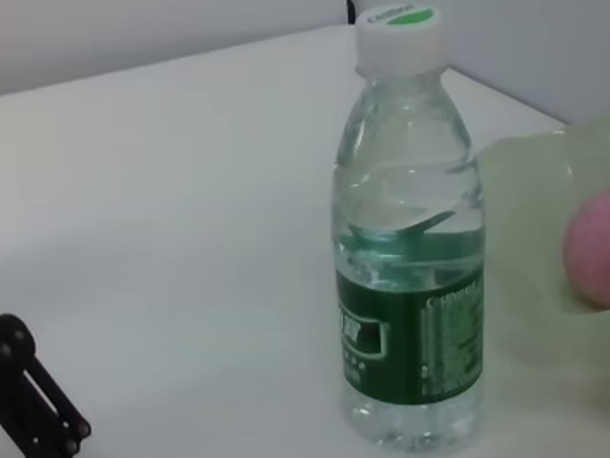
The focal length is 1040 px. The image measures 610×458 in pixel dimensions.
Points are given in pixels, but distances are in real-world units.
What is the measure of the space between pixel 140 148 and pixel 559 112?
29.7cm

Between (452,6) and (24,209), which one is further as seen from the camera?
(452,6)

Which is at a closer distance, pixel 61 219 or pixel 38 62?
pixel 61 219

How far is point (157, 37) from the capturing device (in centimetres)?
92.0

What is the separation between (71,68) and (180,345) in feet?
1.48

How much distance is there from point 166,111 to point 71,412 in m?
0.45

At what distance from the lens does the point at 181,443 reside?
0.45m

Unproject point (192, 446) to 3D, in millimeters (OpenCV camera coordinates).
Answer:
(-49, 94, 449)

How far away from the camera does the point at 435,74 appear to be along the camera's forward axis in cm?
36.8

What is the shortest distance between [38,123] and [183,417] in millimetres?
407

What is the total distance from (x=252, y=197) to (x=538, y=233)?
0.20 metres

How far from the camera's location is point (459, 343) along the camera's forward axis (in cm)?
40.5

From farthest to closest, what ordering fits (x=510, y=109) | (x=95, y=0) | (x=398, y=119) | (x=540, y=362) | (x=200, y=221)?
(x=95, y=0) > (x=510, y=109) > (x=200, y=221) > (x=540, y=362) > (x=398, y=119)

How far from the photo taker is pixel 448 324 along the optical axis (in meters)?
0.40

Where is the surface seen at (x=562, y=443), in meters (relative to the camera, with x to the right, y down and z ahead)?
(0.108, 0.090, 0.431)

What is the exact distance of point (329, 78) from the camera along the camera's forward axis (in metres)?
0.85

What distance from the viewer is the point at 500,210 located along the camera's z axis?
1.814 ft

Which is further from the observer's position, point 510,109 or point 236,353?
point 510,109

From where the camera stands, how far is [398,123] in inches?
14.61

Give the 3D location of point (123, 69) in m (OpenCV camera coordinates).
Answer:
(-0.157, -0.138, 0.922)

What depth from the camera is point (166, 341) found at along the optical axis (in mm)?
525

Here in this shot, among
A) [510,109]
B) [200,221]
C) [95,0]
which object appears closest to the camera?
[200,221]

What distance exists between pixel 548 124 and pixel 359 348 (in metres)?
0.37
